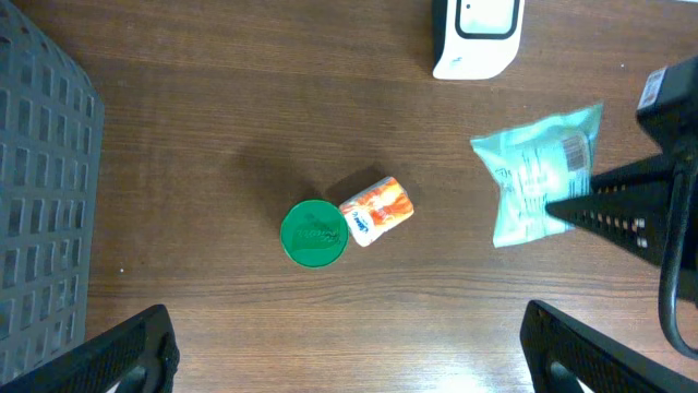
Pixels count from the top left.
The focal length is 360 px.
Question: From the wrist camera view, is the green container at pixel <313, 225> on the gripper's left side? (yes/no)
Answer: yes

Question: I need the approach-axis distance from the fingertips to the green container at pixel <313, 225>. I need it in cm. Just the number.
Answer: 22.3

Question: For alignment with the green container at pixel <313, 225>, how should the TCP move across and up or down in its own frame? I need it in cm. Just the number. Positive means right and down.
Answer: (-3.5, 10.2)

